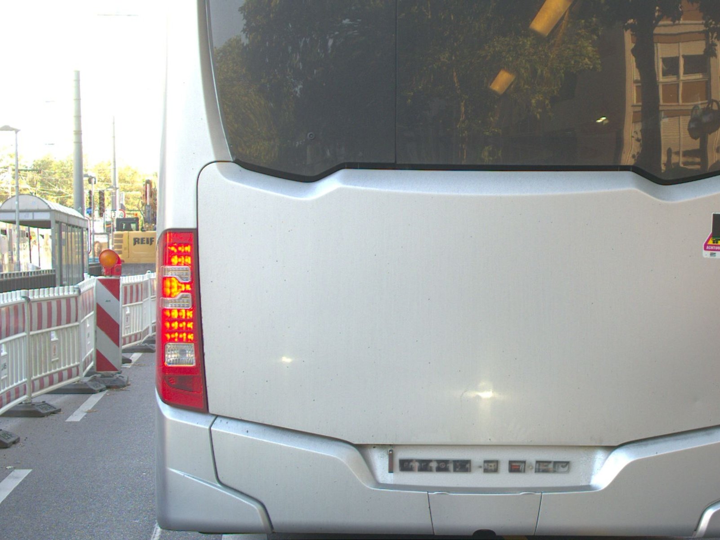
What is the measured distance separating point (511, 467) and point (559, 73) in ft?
4.79

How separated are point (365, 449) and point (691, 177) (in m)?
1.57

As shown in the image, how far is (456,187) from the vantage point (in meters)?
5.68

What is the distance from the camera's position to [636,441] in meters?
5.70

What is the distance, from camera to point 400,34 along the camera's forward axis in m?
5.70

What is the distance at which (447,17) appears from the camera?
18.7 feet

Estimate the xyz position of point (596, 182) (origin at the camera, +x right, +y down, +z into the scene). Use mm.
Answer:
(879, -325, 5708)

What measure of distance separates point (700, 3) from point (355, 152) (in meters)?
1.39

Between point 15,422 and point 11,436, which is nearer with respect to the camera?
point 11,436

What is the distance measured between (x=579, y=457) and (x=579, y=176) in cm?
104

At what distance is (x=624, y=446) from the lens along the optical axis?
571 cm

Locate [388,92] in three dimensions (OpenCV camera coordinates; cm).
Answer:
(10, -65, 570)

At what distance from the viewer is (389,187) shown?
5.70 metres

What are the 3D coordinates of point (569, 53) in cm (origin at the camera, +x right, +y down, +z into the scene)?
(77, -79, 568)

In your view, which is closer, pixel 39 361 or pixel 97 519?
pixel 97 519

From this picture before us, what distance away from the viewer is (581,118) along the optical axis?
564cm

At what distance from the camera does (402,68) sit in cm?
570

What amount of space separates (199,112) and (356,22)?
0.67 meters

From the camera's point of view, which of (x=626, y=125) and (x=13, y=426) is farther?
(x=13, y=426)

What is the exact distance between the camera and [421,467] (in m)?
5.76

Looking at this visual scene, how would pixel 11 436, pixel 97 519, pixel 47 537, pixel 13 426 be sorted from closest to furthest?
pixel 47 537, pixel 97 519, pixel 11 436, pixel 13 426

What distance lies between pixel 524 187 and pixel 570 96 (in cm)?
38

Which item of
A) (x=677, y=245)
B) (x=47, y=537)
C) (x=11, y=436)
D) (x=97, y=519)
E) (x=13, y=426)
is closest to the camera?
(x=677, y=245)
